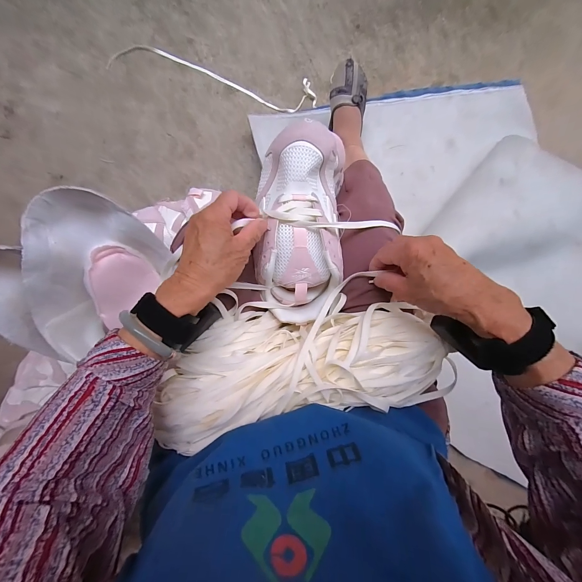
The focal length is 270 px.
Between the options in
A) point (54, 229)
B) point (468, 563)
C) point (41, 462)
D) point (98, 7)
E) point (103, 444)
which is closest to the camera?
point (468, 563)

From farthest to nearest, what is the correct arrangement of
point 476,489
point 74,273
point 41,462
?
point 476,489
point 74,273
point 41,462

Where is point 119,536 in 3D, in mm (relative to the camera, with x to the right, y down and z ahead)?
(-146, 209, 232)

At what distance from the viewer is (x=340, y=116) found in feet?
2.04

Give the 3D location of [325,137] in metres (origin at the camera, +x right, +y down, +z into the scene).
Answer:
(0.040, -0.182, 0.323)

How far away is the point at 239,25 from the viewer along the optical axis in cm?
76.7

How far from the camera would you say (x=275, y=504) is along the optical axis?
223 mm

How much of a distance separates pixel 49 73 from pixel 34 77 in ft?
0.20

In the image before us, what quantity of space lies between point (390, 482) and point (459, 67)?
1005mm

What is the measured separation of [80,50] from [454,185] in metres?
1.08

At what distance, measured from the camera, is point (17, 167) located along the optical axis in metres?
0.74

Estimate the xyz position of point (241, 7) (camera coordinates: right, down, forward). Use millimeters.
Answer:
(-140, -800, 768)

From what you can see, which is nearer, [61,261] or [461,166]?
[61,261]

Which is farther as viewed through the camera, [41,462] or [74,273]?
[74,273]

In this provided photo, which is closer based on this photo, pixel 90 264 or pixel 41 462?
pixel 41 462

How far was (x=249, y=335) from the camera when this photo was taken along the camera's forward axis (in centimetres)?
33.7

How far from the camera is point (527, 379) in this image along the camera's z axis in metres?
0.22

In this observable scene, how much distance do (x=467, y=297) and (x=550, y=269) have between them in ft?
2.49

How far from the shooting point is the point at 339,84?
0.61m

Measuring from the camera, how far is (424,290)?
25.6 centimetres

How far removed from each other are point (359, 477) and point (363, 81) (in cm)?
74.1

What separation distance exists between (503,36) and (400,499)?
1157 millimetres

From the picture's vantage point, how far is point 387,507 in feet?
0.69
